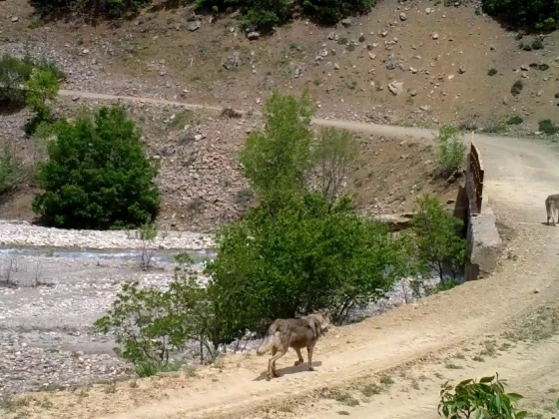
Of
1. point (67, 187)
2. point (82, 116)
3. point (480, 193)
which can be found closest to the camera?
point (480, 193)

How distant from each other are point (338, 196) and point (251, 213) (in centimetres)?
1970

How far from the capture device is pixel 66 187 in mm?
44768

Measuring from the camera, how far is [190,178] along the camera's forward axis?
50080 millimetres

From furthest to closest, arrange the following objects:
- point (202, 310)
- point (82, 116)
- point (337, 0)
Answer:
point (337, 0)
point (82, 116)
point (202, 310)

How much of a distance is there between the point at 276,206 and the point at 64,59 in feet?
117

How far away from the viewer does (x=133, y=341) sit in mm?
17564

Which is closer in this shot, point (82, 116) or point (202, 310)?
point (202, 310)

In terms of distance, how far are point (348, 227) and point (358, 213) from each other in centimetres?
1986

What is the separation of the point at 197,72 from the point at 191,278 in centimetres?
4553

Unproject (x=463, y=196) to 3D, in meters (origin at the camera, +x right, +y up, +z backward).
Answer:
(7.84, 0.57, -34.65)

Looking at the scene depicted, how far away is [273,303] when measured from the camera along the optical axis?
1886cm

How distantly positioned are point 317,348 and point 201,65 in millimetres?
51394

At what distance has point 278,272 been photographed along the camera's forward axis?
1852cm

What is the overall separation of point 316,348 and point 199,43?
54.5 meters

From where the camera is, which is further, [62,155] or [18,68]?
[18,68]

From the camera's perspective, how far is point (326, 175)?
46.0m

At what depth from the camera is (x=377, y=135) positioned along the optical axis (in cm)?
5031

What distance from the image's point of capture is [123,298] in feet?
60.4

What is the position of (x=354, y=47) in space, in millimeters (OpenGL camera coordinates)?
(5820, 12531, -62780)

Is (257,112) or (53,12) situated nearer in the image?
(257,112)

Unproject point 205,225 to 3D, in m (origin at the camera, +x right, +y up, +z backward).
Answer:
(-4.26, -0.94, -46.44)

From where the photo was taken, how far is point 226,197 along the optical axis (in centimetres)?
4811
